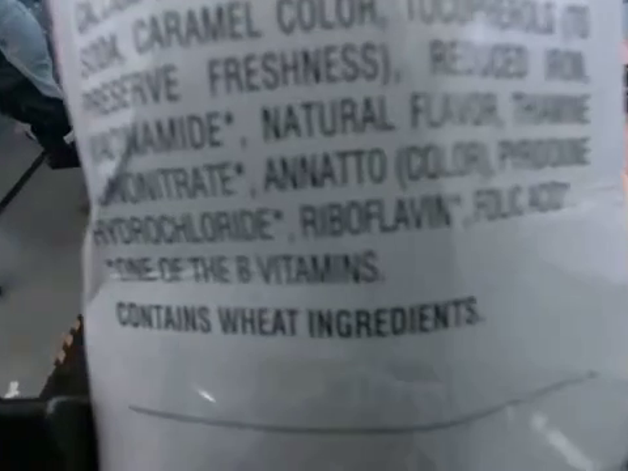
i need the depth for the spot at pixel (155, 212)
62 millimetres
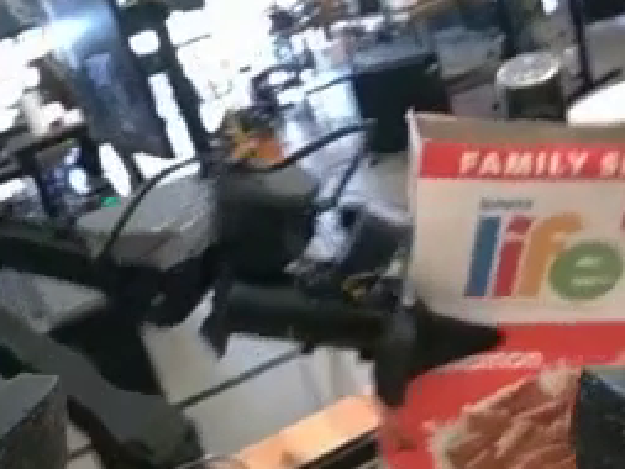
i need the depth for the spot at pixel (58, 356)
682 millimetres
